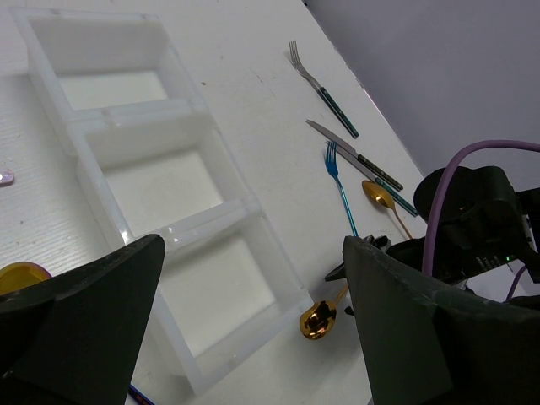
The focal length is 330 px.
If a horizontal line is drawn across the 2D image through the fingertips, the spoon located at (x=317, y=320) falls below it.
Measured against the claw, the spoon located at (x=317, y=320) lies right.
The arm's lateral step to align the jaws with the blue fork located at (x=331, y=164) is 11.6 cm to the right.
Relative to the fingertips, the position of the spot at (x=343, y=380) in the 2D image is lower.
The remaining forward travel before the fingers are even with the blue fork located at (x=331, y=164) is 32.6 cm.
